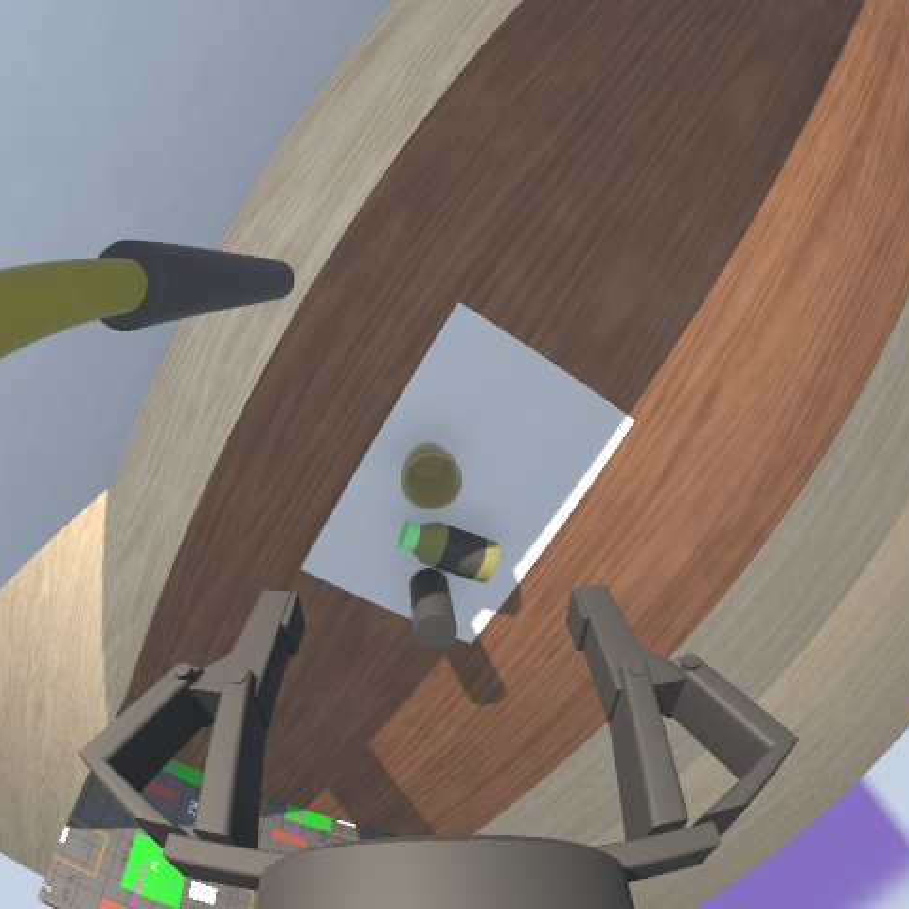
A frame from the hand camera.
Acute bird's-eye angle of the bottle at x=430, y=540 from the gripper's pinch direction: 24°
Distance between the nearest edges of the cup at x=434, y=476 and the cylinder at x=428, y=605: 10 centimeters
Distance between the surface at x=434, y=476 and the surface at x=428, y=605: 13 centimeters
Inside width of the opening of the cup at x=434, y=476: 5 centimeters
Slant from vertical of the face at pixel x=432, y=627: 89°
